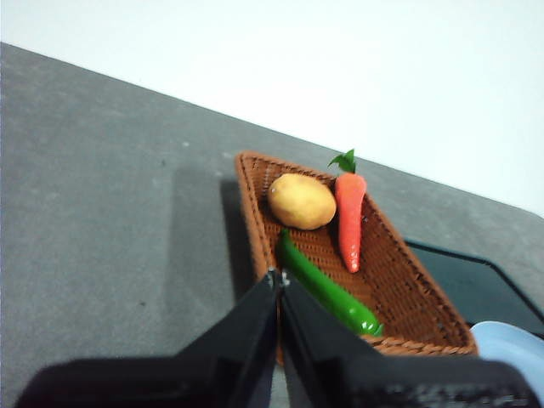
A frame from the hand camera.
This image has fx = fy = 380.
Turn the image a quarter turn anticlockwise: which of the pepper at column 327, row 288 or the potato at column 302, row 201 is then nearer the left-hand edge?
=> the potato
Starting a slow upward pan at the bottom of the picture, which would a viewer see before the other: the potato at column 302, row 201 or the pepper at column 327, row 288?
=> the pepper
